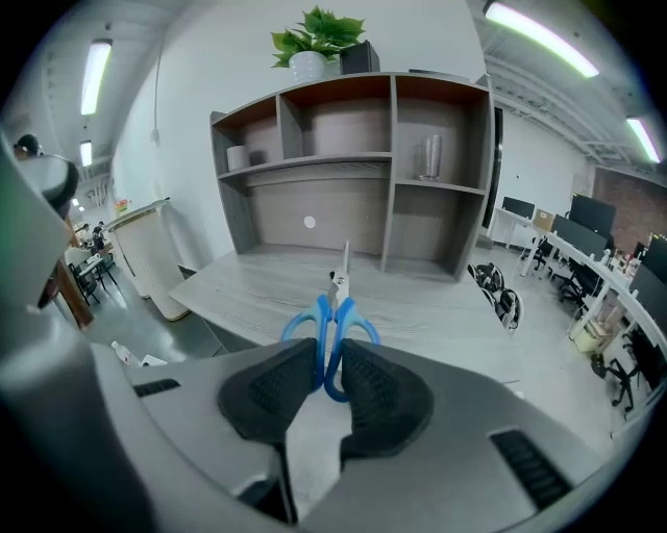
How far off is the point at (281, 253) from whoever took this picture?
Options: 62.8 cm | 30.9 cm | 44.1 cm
62.8 cm
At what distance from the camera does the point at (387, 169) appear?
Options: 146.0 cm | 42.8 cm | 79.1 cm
42.8 cm
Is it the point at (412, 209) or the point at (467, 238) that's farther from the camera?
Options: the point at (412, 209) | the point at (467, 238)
the point at (412, 209)
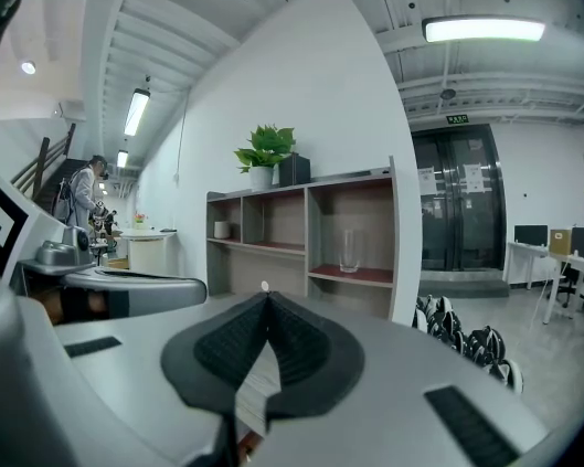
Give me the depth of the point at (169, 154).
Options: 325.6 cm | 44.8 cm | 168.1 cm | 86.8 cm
168.1 cm
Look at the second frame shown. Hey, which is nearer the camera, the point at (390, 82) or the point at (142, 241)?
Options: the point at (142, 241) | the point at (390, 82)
the point at (390, 82)
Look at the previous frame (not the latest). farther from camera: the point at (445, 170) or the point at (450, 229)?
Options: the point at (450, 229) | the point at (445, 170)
the point at (450, 229)
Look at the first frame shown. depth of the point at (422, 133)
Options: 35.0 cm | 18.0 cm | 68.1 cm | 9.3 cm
35.0 cm
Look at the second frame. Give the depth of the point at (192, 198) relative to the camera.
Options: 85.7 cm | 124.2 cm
124.2 cm
